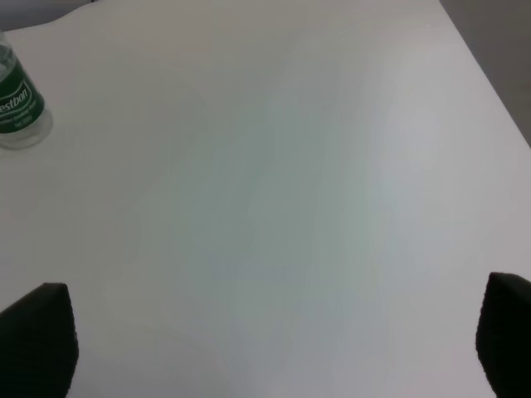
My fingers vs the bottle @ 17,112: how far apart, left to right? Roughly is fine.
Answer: I need to move sideways to line up with the bottle @ 17,112, and the move is 180 mm left.
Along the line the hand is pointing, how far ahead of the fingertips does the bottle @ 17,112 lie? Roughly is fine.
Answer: Ignoring sideways offset, the bottle @ 17,112 is ahead of the fingertips along the tool axis by 281 mm.
